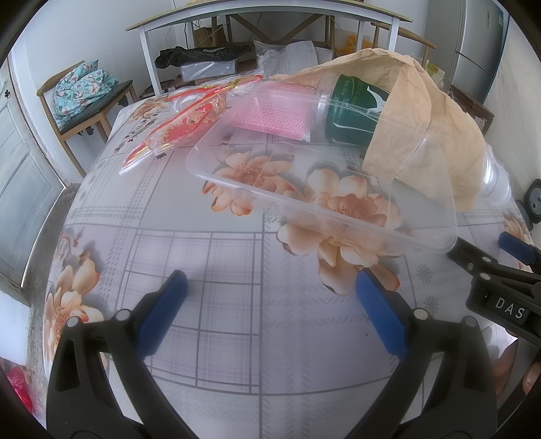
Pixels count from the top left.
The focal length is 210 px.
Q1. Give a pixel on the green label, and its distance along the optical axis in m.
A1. (351, 111), 0.158 m

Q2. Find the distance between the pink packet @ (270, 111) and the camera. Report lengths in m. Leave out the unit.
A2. 0.183

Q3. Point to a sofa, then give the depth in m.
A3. Not found.

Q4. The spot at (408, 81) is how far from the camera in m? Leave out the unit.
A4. 0.123

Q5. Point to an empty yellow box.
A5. Empty yellow box not visible.

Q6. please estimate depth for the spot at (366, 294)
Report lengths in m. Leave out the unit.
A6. 0.092

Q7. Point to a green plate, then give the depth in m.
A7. Not in this picture.

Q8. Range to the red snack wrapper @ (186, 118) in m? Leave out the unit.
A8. 0.147

